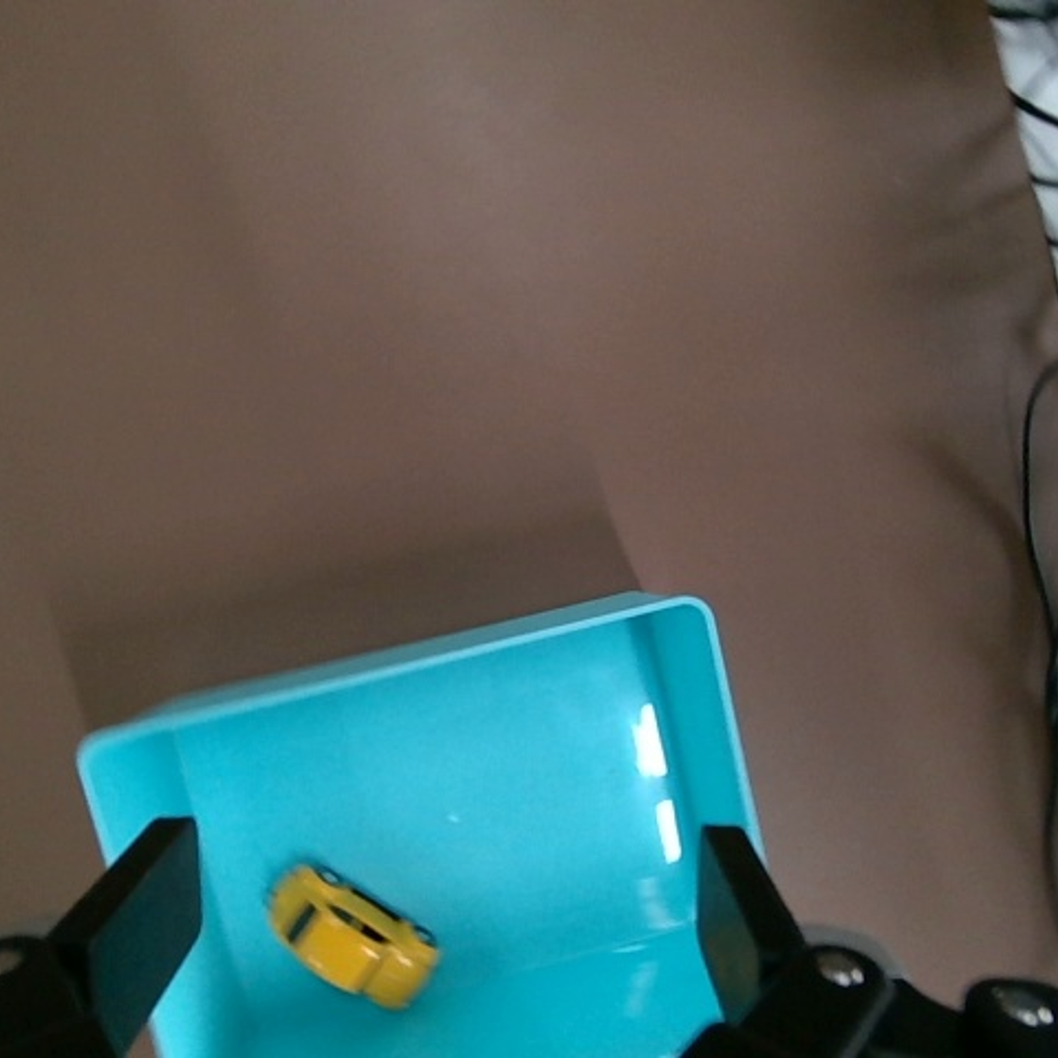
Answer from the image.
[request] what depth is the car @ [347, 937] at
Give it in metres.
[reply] The car @ [347, 937] sits about 0.488 m away.
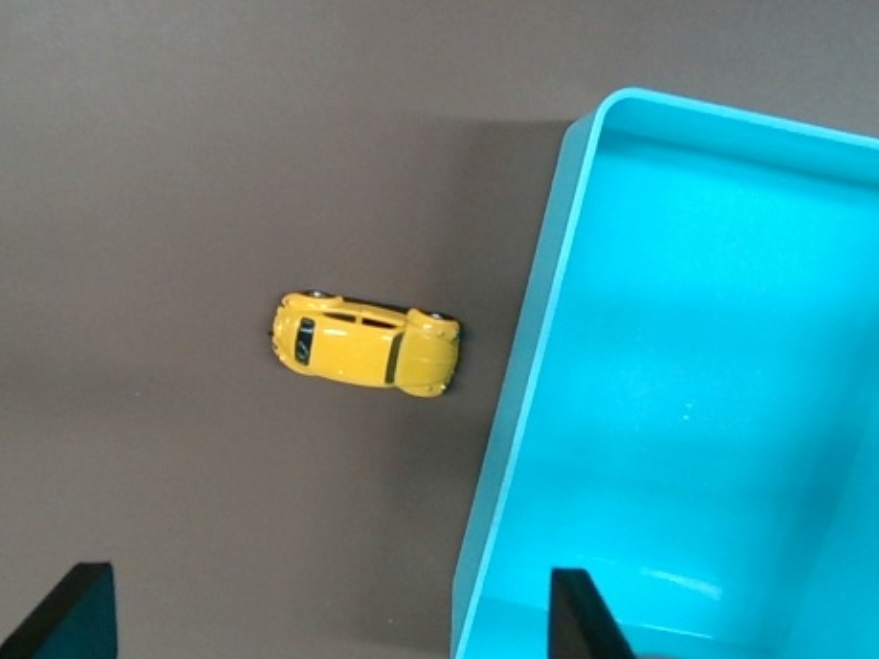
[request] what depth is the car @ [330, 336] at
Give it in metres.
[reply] The car @ [330, 336] sits about 0.403 m away.
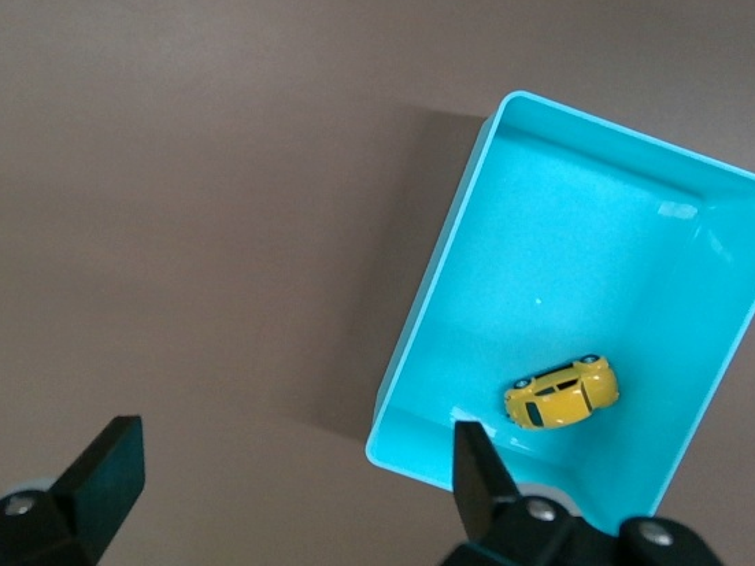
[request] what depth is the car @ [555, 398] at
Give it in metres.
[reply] The car @ [555, 398] sits about 0.487 m away.
